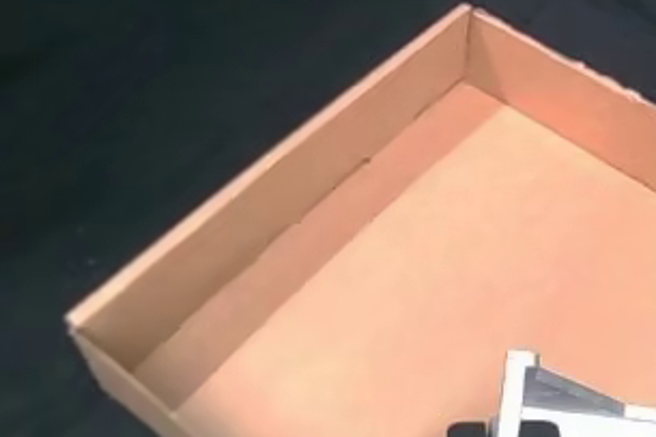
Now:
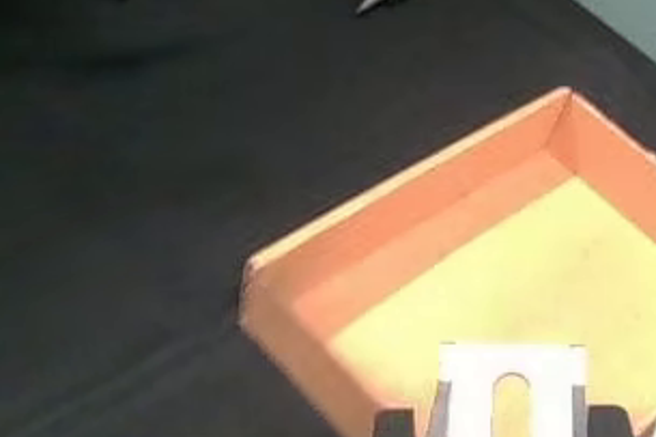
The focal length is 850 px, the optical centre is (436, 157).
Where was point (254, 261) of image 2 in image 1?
[71, 319]
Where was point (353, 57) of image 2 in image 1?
[227, 22]
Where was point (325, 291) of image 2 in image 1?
[201, 320]
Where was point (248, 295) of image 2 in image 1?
[87, 357]
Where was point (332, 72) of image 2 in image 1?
[201, 46]
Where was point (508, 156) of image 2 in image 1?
[414, 101]
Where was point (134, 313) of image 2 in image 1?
out of view
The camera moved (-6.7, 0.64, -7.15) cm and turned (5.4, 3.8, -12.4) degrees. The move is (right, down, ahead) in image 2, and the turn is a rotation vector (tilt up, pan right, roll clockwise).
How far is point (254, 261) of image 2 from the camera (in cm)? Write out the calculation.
In image 1: (71, 319)
Lens distortion: small
With the camera's turn undone = (71, 319) rotated by (-5.4, -3.8, 12.4) degrees = (-42, 316)
Parallax in x = -42 - 254 = -296 px
Pixels from centre = -42 - 436 = -478 px
Depth = (focal length * move right - pixels from centre * move ahead) / parallax = (850 * (-6.7) - (-478) * (-7.15)) / (-296) = (-5695 - 3417.7) / (-296) = -9112.7 / (-296) = 30.8 cm
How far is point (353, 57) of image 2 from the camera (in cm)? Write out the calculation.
In image 1: (227, 22)
Lens distortion: small
With the camera's turn undone = (227, 22) rotated by (-5.4, -3.8, 12.4) degrees = (195, 53)
Parallax in x = 195 - 353 = -158 px
Pixels from centre = 195 - 436 = -241 px
Depth = (focal length * move right - pixels from centre * move ahead) / parallax = (850 * (-6.7) - (-241) * (-7.15)) / (-158) = (-5695 - 1723.15) / (-158) = -7418.15 / (-158) = 47.0 cm
